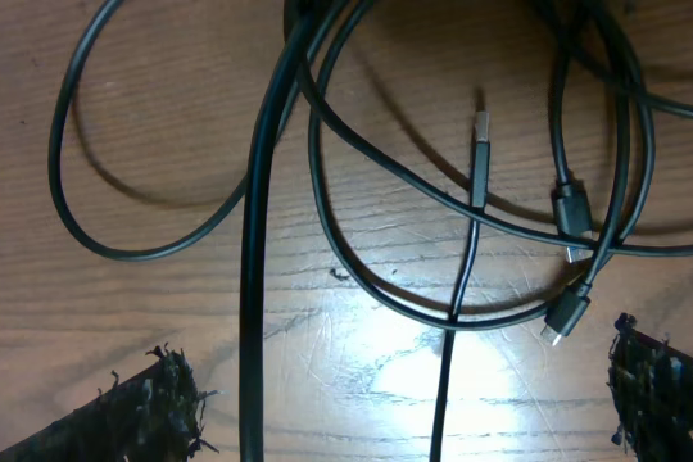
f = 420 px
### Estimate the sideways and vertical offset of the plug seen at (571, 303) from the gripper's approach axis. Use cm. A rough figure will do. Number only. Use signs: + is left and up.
-8, -3

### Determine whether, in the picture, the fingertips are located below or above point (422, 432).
above

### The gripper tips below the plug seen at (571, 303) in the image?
yes

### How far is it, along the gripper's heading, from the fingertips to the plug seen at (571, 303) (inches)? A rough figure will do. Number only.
3

